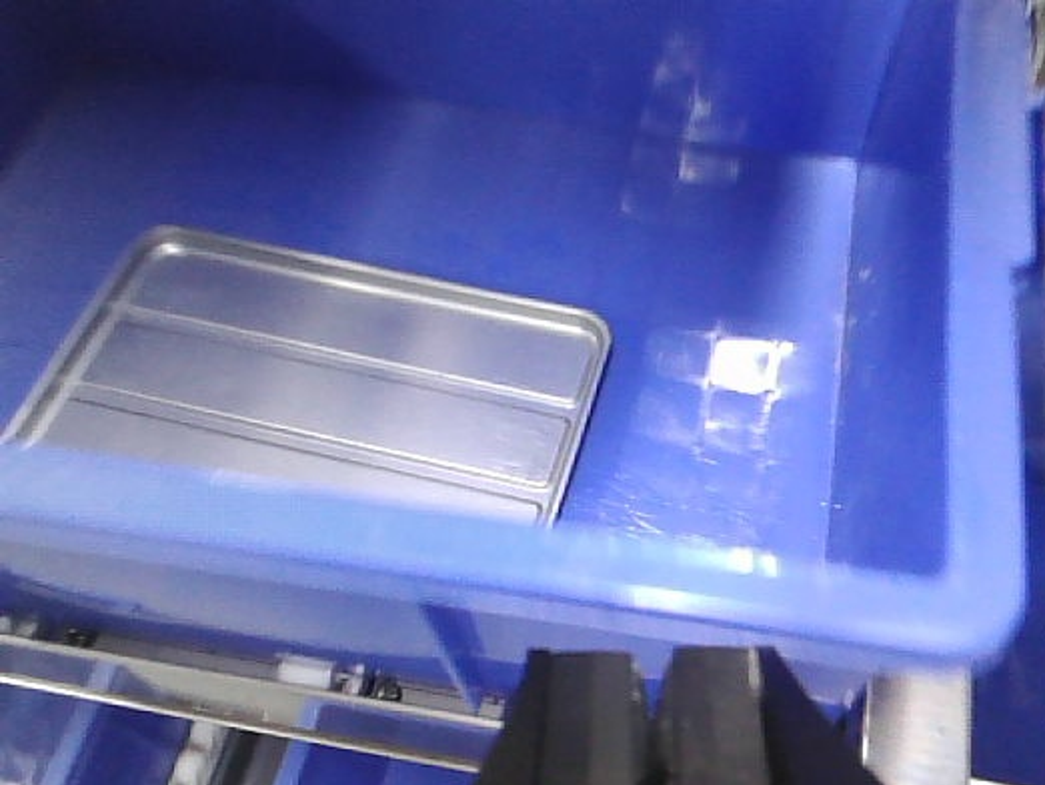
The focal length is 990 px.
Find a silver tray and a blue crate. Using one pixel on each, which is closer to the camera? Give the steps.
Silver tray: pixel (225, 355), depth ≈ 45.9 cm
Blue crate: pixel (785, 185), depth ≈ 50.5 cm
Comparison: 45.9 < 50.5
Closer to the camera: silver tray
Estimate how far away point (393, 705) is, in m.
0.377
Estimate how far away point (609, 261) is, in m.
0.498
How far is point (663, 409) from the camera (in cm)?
44.5
